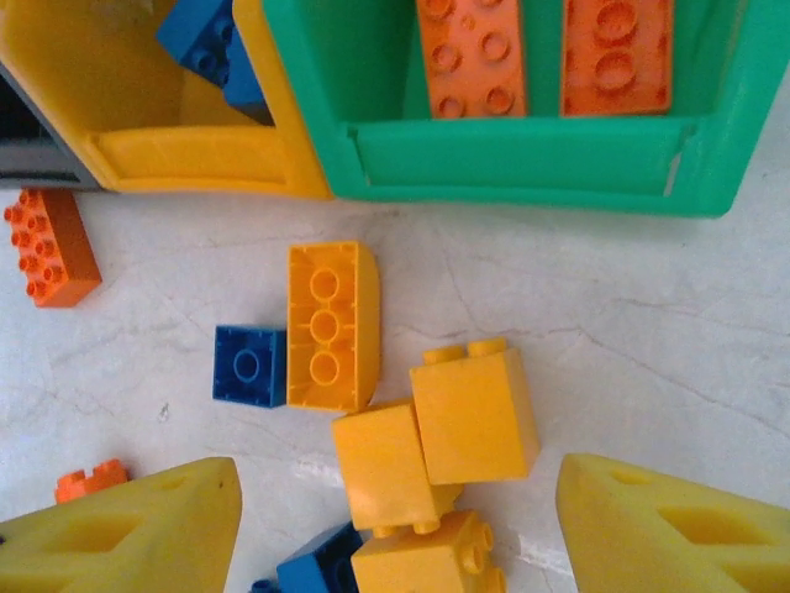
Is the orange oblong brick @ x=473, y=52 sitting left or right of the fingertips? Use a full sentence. Compared with the jaws, the orange oblong brick @ x=473, y=52 is off to the right.
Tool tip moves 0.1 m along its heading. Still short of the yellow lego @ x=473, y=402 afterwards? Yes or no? No
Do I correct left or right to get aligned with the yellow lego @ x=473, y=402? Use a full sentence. With the gripper as reference, the yellow lego @ x=473, y=402 sits to the right.
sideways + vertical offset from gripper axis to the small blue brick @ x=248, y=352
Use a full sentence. The sideways and vertical offset from the gripper's axis to the small blue brick @ x=248, y=352 is 0.060 m left and 0.036 m down.
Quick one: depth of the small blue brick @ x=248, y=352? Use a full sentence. In camera coordinates, the small blue brick @ x=248, y=352 has a depth of 0.199 m.
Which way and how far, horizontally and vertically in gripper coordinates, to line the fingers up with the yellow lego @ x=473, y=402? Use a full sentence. The alignment correction needed for the yellow lego @ x=473, y=402 in the tool frame is 0.024 m right and 0.023 m down.
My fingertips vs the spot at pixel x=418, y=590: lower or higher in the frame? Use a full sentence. In the frame, the fingertips appear higher than the spot at pixel x=418, y=590.
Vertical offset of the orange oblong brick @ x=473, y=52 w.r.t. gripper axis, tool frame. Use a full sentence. From the hand camera's perspective, the orange oblong brick @ x=473, y=52 is offset from the gripper centerline by 0.075 m up.
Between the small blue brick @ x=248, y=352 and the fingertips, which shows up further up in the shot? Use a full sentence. In the shot, the small blue brick @ x=248, y=352 appears further up.
